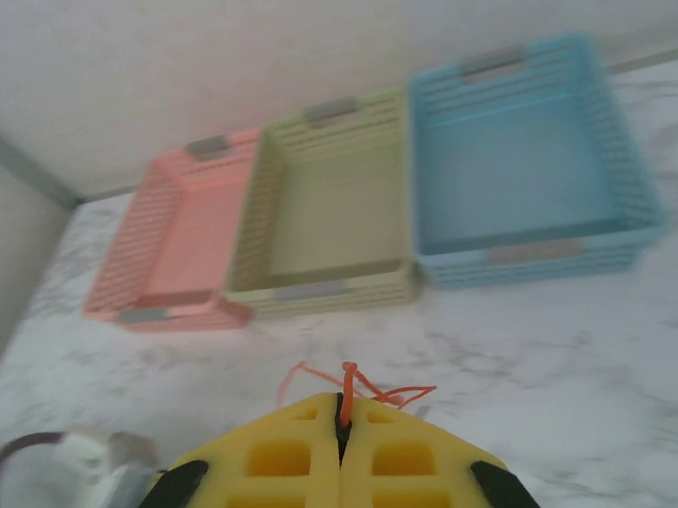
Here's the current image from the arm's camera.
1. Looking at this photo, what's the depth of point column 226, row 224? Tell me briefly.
That's 64.4 centimetres.
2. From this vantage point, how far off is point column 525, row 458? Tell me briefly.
It's 35.2 centimetres away.
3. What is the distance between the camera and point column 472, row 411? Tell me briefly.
I'd estimate 38.6 centimetres.
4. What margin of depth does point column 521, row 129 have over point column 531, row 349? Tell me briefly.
Around 14.0 centimetres deeper.
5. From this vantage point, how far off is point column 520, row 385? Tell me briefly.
Approximately 38.3 centimetres.
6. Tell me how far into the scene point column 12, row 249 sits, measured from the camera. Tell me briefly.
It's roughly 77.4 centimetres from the lens.
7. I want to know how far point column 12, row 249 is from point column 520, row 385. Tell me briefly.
Around 87.7 centimetres, point to point.
